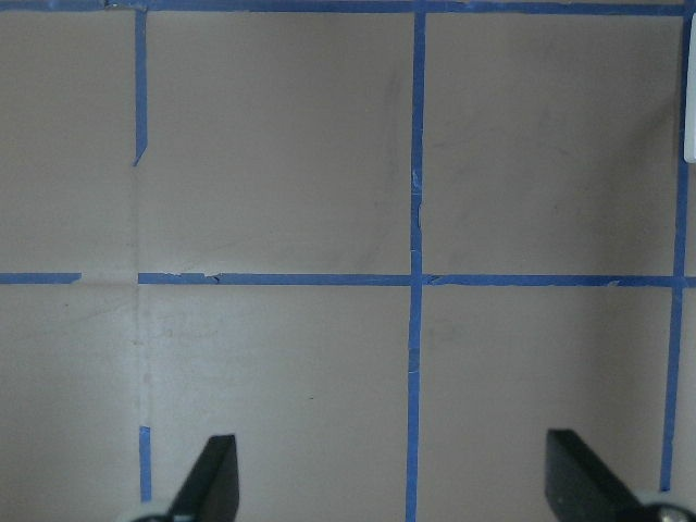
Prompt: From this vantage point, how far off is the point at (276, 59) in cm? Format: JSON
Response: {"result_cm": 43.9}

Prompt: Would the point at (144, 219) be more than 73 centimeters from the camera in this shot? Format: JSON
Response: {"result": false}

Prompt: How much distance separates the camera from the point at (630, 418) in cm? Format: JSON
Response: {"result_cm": 46.5}

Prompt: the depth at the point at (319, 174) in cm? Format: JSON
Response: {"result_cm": 44.7}

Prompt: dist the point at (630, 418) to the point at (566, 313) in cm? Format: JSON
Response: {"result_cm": 11.6}

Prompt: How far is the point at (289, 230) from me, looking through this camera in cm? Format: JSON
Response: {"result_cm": 45.1}

